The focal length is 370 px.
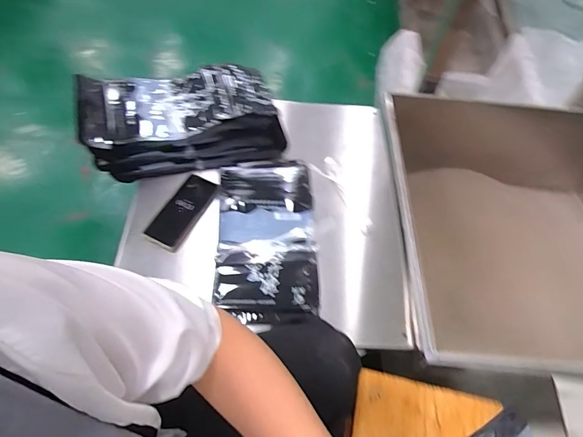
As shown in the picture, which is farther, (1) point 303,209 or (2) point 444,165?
(2) point 444,165

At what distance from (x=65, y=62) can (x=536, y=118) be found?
160.3 cm

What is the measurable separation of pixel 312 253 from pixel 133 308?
1.358 feet

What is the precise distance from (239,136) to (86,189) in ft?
2.20

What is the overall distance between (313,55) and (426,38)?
693 mm

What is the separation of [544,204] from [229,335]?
3.464 feet

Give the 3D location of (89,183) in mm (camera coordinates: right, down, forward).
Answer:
(-614, -106, 1131)

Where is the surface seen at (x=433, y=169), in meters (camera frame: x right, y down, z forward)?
(0.452, -0.155, 1.186)

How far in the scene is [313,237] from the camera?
664mm

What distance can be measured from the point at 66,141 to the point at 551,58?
196.9 cm

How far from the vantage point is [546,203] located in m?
1.07

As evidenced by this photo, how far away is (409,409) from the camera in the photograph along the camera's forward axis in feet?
1.76

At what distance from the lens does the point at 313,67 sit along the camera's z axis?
1480 millimetres

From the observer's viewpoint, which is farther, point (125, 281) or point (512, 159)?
point (512, 159)

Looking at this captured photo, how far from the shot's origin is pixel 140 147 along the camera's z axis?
26.59 inches

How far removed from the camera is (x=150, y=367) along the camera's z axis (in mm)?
293

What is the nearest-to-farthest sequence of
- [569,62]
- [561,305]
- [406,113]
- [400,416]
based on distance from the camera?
[400,416], [561,305], [406,113], [569,62]

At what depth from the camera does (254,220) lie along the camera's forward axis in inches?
27.71

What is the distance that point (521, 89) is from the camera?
136.6 centimetres

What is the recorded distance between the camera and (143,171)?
720mm

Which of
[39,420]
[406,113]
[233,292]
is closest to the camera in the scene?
[39,420]

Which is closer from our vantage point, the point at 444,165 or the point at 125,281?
the point at 125,281

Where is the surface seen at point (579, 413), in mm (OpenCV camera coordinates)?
(520, 352, 671)
